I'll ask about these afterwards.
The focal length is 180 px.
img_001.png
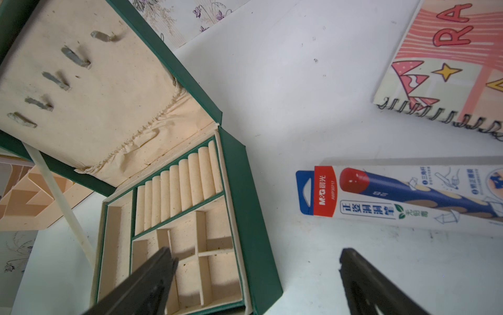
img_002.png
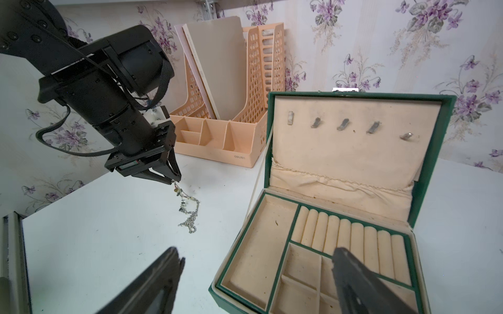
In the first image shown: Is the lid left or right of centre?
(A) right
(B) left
(B) left
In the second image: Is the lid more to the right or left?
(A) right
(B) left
(A) right
